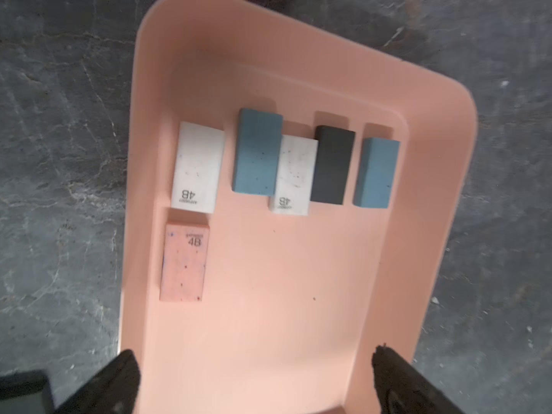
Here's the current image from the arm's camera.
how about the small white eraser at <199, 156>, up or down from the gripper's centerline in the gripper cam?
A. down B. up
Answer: B. up
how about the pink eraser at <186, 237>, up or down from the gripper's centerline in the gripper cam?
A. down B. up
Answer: B. up
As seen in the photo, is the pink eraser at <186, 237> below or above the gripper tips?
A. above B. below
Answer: A. above
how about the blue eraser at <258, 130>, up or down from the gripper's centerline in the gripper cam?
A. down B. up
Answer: B. up
